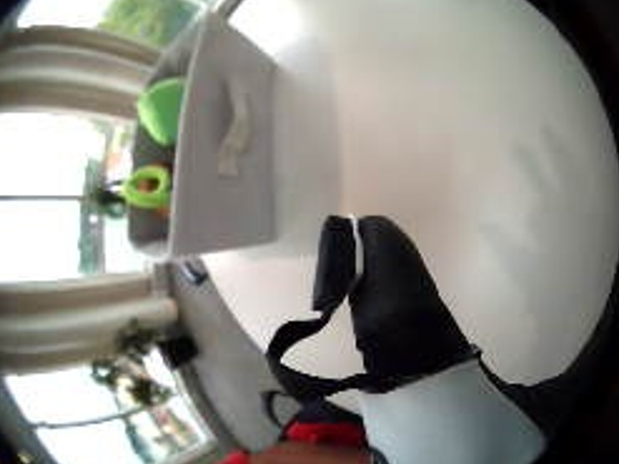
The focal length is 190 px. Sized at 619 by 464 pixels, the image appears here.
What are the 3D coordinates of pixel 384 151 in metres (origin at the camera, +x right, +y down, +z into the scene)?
(0.088, -0.085, 0.206)

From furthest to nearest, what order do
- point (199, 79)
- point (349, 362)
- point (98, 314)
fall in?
1. point (98, 314)
2. point (349, 362)
3. point (199, 79)

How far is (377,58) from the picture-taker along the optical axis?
0.186m

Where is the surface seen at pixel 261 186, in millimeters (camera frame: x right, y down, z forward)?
(-62, -61, 251)

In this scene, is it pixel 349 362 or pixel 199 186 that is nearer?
pixel 199 186

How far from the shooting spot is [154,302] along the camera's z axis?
1.769 metres

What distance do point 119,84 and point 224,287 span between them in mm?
2215

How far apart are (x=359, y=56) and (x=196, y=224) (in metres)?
0.292

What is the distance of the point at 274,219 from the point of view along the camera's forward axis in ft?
0.919

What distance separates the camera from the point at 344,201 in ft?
0.766

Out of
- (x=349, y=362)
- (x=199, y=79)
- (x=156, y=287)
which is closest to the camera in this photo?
(x=199, y=79)

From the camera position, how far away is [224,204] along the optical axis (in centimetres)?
19.9

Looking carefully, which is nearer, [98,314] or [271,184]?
[271,184]

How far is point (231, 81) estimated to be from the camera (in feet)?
0.604

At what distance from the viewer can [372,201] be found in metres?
0.220

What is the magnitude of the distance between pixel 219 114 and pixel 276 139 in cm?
10.4

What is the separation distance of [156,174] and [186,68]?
0.218m

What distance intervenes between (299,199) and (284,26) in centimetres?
33.3

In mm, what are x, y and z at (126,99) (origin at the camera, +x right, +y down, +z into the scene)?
(-1811, -1355, 1084)

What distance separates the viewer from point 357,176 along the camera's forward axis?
0.732ft

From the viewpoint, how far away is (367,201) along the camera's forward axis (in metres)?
0.223

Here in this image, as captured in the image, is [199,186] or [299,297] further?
[299,297]
